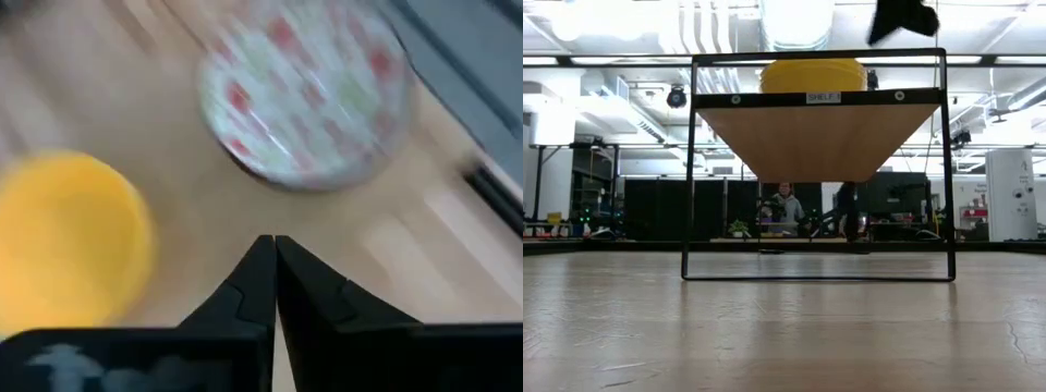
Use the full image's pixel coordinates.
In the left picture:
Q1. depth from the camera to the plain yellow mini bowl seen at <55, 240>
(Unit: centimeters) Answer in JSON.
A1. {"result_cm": 25.4}

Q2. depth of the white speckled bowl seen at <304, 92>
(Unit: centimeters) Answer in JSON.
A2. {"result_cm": 25.1}

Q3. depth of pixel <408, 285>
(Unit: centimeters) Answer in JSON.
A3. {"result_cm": 39.3}

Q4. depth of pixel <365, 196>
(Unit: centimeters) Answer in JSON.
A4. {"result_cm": 27.1}

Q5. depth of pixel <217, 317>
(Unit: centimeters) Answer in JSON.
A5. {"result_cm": 6.1}

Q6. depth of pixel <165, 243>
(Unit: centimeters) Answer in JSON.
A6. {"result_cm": 26.9}

